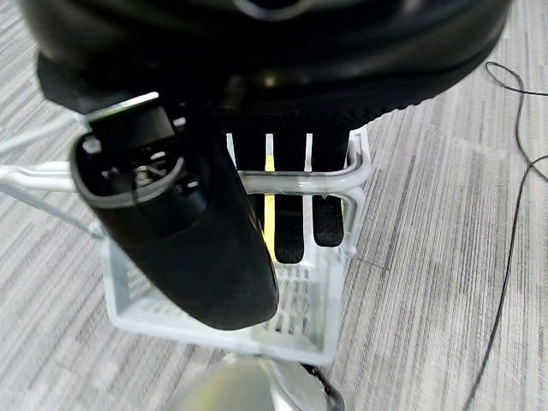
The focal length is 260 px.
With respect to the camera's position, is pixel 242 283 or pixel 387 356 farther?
pixel 387 356

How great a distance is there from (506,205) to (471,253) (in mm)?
194

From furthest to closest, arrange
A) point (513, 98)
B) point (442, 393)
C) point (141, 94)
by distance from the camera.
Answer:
point (513, 98)
point (442, 393)
point (141, 94)

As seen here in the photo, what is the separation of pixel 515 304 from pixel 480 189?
31.7 cm

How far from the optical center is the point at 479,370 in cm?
55.3

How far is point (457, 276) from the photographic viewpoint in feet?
2.101

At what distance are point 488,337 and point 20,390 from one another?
1091 mm

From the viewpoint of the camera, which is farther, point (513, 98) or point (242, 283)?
point (513, 98)

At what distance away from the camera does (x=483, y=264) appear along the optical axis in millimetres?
651

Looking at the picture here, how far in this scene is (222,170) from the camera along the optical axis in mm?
62

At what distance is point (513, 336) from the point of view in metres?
0.578

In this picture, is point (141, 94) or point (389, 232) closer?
point (141, 94)

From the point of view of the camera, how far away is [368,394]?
54.4 centimetres

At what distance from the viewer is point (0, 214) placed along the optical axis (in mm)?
821

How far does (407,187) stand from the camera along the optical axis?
2.497 feet

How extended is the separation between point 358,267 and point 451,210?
0.321 meters

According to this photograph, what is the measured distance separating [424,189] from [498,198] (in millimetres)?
201

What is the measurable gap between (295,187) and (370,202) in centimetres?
70.0

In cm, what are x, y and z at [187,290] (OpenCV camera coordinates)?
(-2.3, 2.1, 6.8)

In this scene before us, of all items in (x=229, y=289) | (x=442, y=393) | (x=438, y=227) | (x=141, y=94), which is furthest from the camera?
(x=438, y=227)

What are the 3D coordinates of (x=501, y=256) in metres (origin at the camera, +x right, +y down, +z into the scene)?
(0.581, 0.111, 0.658)

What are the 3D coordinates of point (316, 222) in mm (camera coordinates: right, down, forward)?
(19, 4, 115)

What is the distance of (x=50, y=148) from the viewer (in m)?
0.938
